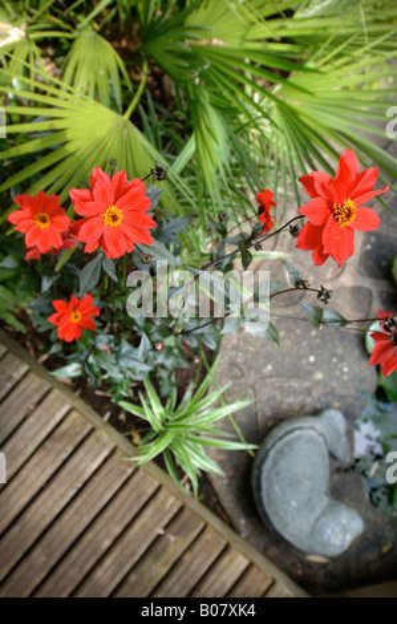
Operator: I'd like to know the distance between the red flower cluster at column 337, row 210 and pixel column 47, row 205. In cm, please. Number only.
Robot: 32.7
Operator: distance from pixel column 104, row 360 to the red petal at column 337, row 240 in cm? Number only.
Robot: 42.6
Operator: I need the actual distance from pixel column 339, row 203 to pixel column 262, row 321, not the on-screen one. In cm, please. Number only.
Robot: 17.8
Operator: what is distance of the red flower cluster at column 337, row 210 to the camera
In cm, please. Number only.
Robot: 61.5
Operator: Depth to the red petal at column 337, row 240, please. In cm, please. Number only.
Robot: 62.0
Operator: From where this photo was taken, how far away is pixel column 47, row 205 in cm? Number only.
Robot: 74.9
Operator: What's the front-to-back distance from pixel column 339, row 203 to pixel column 104, row 360, relative to the camera in cm? Number only.
Robot: 31.3
